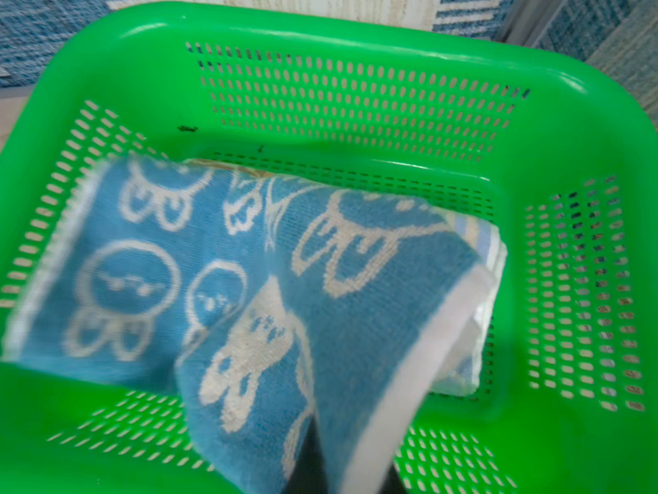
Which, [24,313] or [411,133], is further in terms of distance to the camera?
[411,133]

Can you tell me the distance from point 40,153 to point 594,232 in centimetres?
34.5

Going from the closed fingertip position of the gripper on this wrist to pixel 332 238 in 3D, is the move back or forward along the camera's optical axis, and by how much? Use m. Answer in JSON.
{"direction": "forward", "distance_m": 0.027}

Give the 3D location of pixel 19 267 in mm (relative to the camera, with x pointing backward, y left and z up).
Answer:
(-165, 173, -10)

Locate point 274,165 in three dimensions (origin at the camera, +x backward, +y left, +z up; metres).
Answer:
(-0.262, 0.051, 0.071)

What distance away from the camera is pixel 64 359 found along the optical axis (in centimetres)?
15.5

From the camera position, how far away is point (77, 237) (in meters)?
0.16

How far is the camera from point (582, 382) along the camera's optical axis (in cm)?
16.4

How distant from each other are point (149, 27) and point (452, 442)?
1.068ft

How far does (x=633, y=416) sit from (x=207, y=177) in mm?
267

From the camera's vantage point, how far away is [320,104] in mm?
224

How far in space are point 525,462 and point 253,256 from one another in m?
0.20

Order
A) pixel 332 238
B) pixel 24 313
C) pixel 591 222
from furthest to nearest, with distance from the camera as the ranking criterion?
pixel 591 222 > pixel 24 313 > pixel 332 238

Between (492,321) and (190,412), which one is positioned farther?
(492,321)

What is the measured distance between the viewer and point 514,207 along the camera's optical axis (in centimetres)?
23.9

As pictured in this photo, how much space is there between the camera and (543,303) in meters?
0.20

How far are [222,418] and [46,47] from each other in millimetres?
395

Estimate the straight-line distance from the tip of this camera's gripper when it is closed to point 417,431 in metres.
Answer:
0.12

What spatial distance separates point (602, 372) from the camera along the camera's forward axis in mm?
155

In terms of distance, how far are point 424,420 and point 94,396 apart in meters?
0.21

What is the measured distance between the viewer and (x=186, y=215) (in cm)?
17.7

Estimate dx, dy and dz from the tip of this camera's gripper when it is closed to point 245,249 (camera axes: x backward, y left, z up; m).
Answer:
(-0.083, 0.056, 0.048)

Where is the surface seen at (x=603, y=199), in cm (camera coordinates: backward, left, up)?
(-17.0, -17.7, 2.9)

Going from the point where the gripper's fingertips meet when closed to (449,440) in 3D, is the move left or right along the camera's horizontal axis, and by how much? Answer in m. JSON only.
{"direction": "right", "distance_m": 0.076}

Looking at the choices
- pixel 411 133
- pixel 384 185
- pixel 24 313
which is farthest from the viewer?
pixel 384 185

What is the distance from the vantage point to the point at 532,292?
211 millimetres

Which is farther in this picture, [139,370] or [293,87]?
[293,87]
